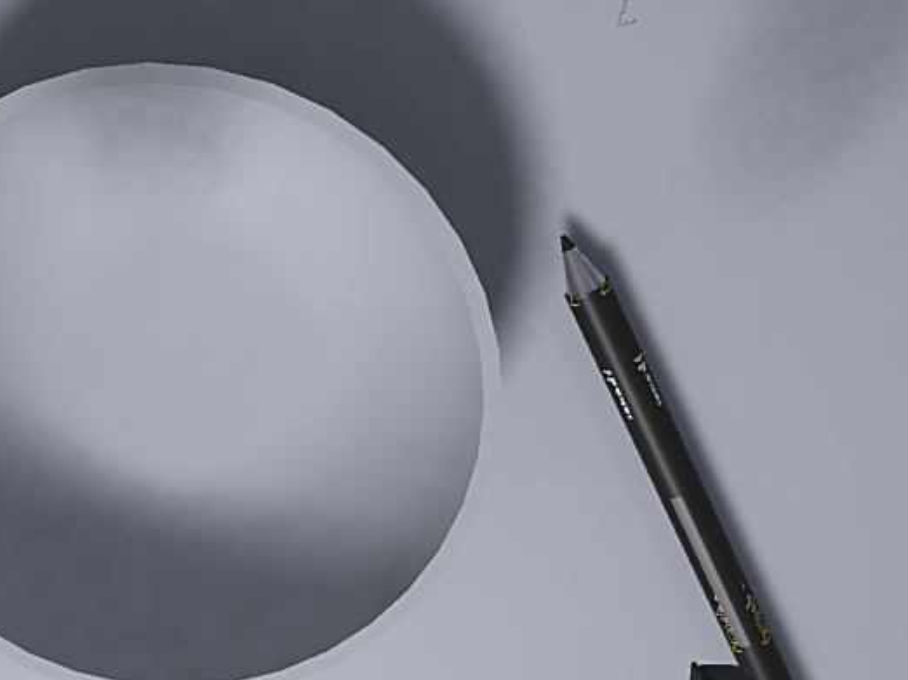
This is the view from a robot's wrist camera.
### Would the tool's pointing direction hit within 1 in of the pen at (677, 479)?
No

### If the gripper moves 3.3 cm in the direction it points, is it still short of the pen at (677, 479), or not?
Yes

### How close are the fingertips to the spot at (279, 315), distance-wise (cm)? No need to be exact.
8 cm

